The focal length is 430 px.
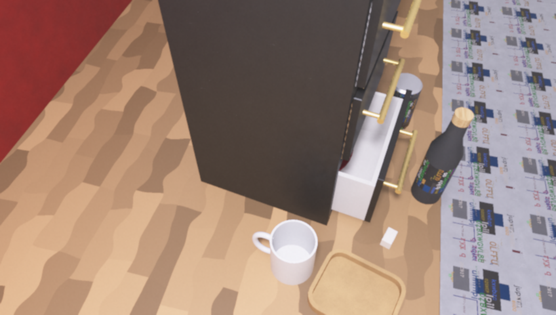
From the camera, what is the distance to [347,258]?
2.587 ft

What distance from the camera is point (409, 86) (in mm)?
904

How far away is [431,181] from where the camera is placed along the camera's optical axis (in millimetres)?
811

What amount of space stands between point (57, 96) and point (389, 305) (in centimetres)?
89.5

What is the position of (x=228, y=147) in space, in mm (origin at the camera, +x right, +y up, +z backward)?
(-88, 17, -767)

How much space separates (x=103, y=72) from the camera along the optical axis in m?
1.110

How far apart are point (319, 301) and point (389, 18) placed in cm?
47.2

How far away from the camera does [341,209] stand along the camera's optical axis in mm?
825

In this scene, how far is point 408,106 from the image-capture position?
924 millimetres

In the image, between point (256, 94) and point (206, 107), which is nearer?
point (256, 94)

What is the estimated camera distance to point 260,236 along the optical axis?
73.7 centimetres

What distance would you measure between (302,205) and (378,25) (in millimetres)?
403

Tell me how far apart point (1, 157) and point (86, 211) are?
9.93 inches

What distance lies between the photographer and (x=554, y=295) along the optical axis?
1620 millimetres

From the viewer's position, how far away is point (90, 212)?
0.853 meters

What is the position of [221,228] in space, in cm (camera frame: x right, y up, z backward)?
(-11.0, -13.8, -83.2)

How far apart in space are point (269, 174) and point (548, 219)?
1.580m

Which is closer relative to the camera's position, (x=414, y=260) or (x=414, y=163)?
(x=414, y=260)

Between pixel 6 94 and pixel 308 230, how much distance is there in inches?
27.49

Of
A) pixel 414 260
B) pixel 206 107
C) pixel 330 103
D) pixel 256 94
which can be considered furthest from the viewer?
pixel 414 260

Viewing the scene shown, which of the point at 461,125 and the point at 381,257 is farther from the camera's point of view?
the point at 381,257

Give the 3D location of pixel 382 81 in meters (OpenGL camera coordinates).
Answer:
(0.266, 0.193, -1.093)

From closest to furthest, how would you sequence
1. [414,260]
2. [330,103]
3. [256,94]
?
[330,103]
[256,94]
[414,260]
